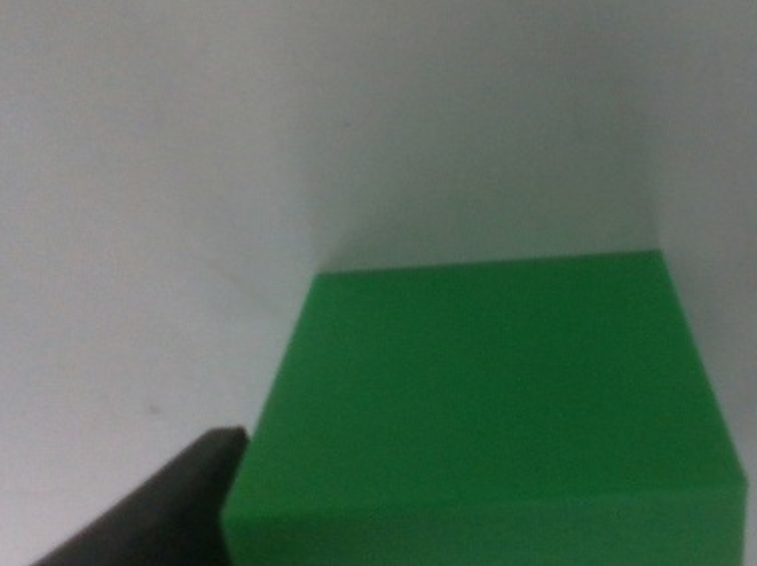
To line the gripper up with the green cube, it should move 0.6 centimetres to the left and 1.9 centimetres up.
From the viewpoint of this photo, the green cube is 9.0 centimetres away.
